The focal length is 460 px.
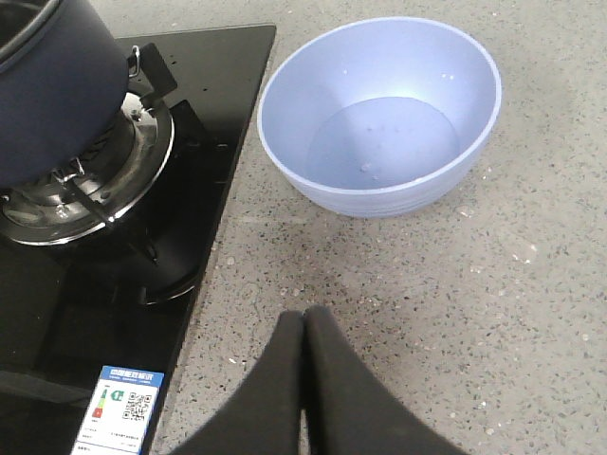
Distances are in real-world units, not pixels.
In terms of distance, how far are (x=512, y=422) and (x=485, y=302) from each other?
0.065m

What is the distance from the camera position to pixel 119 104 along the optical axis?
346 millimetres

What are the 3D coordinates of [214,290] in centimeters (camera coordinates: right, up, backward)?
(-6.4, -5.1, -32.3)

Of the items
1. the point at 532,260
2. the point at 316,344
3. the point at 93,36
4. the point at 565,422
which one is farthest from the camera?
the point at 93,36

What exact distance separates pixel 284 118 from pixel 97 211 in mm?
154

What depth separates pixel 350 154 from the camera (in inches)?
13.62

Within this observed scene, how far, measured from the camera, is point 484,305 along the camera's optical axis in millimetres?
276

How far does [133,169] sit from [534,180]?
0.305m

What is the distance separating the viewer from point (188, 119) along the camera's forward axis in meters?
0.417

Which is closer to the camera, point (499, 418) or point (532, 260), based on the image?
point (499, 418)

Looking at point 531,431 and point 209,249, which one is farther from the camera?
point 209,249

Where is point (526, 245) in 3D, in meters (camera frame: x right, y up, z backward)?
(0.136, -0.017, -0.290)

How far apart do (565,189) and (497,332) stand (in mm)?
109

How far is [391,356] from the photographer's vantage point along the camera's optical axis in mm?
273

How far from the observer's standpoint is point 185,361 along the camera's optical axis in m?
0.299

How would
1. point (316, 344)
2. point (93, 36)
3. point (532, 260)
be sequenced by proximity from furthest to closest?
point (93, 36) → point (532, 260) → point (316, 344)

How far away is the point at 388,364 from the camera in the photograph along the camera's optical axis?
271 millimetres

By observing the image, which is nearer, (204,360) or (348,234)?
(204,360)

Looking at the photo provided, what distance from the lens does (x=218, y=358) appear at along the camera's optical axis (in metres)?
0.296

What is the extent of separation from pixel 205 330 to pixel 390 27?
0.803 ft

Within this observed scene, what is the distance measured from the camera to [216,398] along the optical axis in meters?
0.283

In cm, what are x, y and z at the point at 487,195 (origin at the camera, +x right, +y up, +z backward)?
(12.2, 1.5, -31.4)
